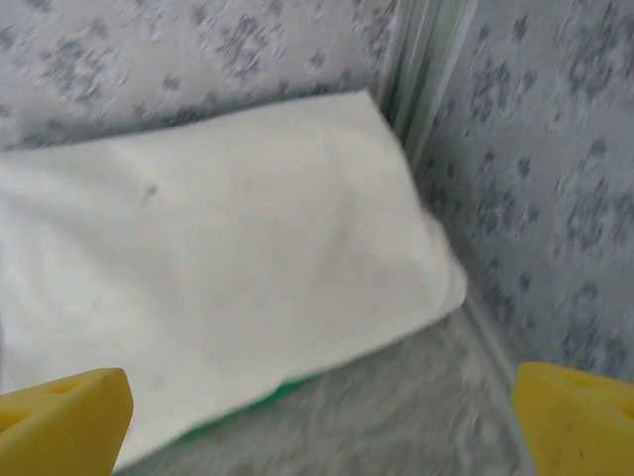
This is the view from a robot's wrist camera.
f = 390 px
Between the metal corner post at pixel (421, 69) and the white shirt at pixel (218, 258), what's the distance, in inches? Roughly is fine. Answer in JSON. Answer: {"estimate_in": 9}
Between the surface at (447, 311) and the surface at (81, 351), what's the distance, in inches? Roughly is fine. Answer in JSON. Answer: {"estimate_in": 9}
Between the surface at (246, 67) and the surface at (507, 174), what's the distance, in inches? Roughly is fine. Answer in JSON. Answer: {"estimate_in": 8}
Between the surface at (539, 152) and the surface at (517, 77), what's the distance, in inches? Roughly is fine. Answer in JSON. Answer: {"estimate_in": 2}
